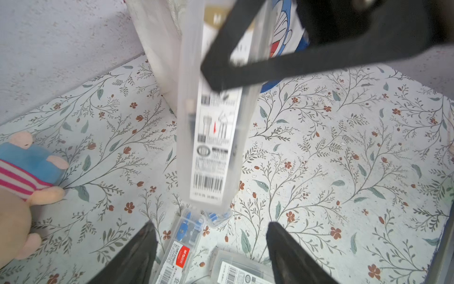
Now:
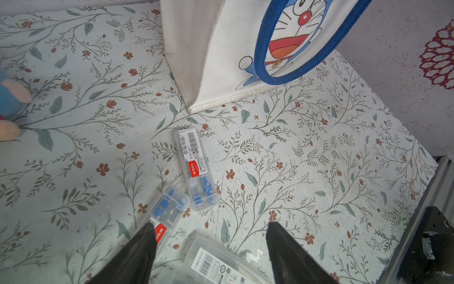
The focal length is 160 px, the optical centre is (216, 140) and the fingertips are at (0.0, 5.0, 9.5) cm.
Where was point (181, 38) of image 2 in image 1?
[169, 75]
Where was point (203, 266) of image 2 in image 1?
[229, 278]
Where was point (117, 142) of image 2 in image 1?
[137, 181]
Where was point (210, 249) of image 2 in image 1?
[232, 261]
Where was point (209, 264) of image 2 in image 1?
[233, 276]
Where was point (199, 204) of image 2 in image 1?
[215, 220]
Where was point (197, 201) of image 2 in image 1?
[212, 218]
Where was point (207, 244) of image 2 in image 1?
[229, 257]
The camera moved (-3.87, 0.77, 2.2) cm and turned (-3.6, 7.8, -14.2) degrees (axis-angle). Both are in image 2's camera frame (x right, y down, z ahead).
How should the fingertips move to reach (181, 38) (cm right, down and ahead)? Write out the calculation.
Match in image 1: (169, 75)
Lens distortion: small, but non-square pixels can throw off triangulation
Depth by eye ≈ 25.4 cm
Right of the camera ≈ -5.4 cm
Down from the camera ≈ -15.2 cm
From the fingertips = (right, down, depth) - fingertips = (-5.4, -15.2, 25.4) - (0.0, 5.0, 9.5) = (-5.4, -20.2, 15.9) cm
Would closing now pinch that exact spot? no
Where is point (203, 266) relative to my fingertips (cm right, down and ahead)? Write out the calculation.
Match in image 1: (229, 278)
Lens distortion: small
Corrected for the turn = (229, 278) rotated by (3.6, -7.8, 14.2) degrees = (176, 259)
Parallax in x = 176 - 203 = -27 px
Pixels from centre = 176 - 216 = -40 px
Depth = (focal length × move right - pixels from centre × move ahead) / parallax = (160 × (-3.87) - (-40) × 2.2) / (-27) = (-619.2 - (-88)) / (-27) = -531.2 / (-27) = 19.7 cm
Right of the camera ≈ -1.5 cm
Down from the camera ≈ 14.6 cm
From the fingertips = (right, down, depth) - fingertips = (-1.5, 14.6, 19.7) - (0.0, 5.0, 9.5) = (-1.5, 9.6, 10.2) cm
Would closing now pinch that exact spot? no
